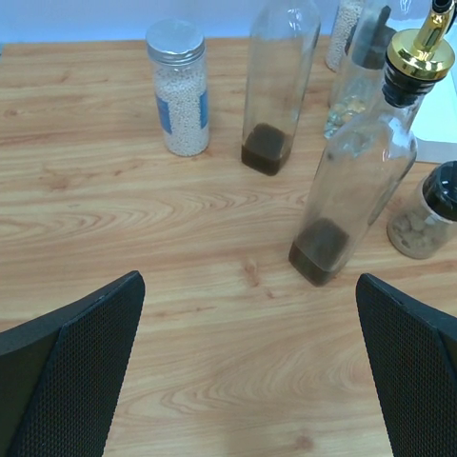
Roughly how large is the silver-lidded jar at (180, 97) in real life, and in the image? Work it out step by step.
Real span ≈ 15.5 cm
Edge pixels: (173, 20), (186, 156)
Apparent span = √((186 - 173)² + (156 - 20)²) = 137 px
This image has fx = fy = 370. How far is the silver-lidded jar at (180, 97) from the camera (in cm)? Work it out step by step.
Distance from the camera = focal length × real span / apparent span = 370 × 15.5 / 137 = 41.9 cm
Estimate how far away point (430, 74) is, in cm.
19.1
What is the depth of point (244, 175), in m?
0.473
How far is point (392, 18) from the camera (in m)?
0.397
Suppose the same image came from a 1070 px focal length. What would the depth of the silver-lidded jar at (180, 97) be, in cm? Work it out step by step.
Distance from the camera = focal length × real span / apparent span = 1070 × 15.5 / 137 = 121.1 cm
